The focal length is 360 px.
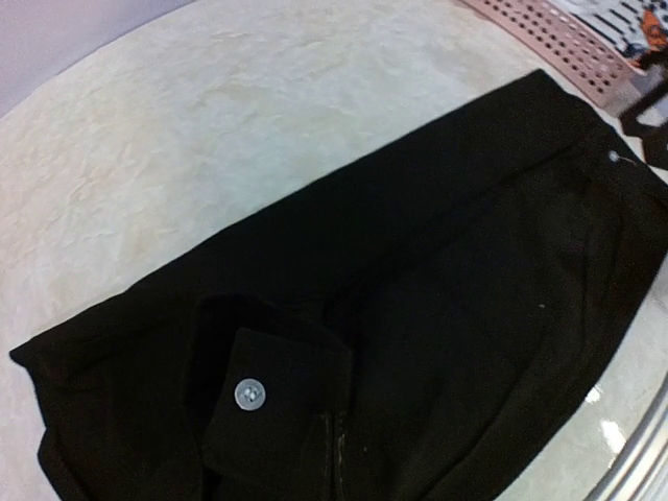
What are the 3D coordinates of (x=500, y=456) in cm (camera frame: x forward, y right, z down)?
(19.9, 11.8, 14.8)

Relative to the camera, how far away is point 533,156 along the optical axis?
0.972ft

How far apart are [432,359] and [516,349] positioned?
0.066 m

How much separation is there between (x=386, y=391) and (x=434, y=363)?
3.8cm

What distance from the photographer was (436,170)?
11.19 inches

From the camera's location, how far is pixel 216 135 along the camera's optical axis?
29.5 centimetres

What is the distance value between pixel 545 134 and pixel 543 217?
0.355ft

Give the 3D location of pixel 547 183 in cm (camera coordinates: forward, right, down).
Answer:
(28.0, 19.7, -5.6)

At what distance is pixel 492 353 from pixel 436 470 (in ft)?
0.290

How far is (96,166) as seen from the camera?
28.0 centimetres

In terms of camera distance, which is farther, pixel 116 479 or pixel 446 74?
pixel 446 74

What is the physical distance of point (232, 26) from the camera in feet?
1.174

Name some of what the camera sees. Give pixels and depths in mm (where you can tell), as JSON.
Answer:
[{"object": "waist button", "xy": [248, 392]}, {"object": "pink perforated basket", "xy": [553, 43], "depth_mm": 342}]

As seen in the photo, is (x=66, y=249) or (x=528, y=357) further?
(x=66, y=249)

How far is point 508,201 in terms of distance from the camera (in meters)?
0.274

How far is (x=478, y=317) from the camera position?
0.768 ft

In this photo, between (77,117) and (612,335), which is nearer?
(612,335)

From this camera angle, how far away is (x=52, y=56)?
32.3cm
